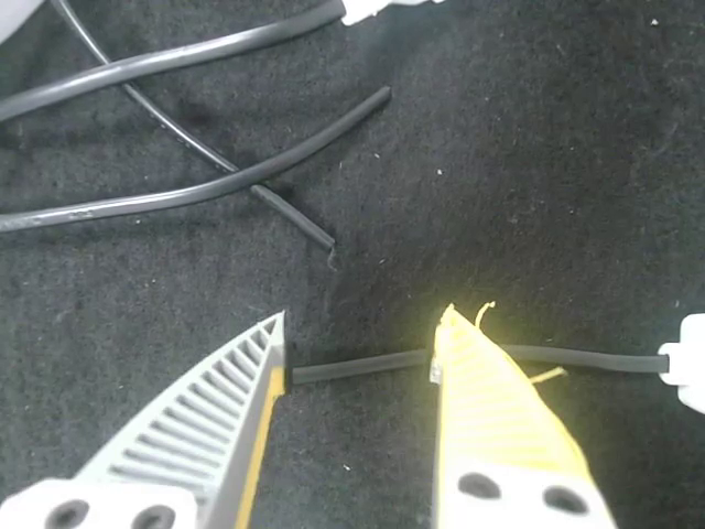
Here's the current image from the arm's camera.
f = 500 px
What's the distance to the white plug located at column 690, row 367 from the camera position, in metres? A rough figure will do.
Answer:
Around 0.14 metres.
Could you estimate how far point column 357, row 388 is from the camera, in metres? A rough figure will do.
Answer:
It's 0.15 metres away.
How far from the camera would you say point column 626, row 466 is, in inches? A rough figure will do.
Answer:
About 6 inches from the camera.
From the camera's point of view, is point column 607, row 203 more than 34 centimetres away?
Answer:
no
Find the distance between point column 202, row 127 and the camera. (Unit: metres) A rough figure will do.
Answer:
0.15 metres from the camera.
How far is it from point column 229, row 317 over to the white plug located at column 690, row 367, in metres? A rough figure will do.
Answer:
0.13 metres or so.
